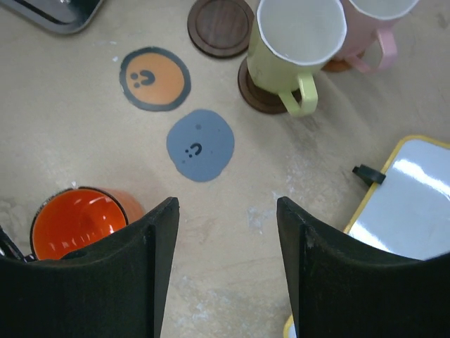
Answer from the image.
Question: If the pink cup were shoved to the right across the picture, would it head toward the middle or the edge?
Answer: the edge

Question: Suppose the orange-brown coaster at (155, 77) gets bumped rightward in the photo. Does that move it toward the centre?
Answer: yes

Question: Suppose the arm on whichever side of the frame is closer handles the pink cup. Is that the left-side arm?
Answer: no

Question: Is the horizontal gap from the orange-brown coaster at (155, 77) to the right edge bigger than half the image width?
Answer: yes

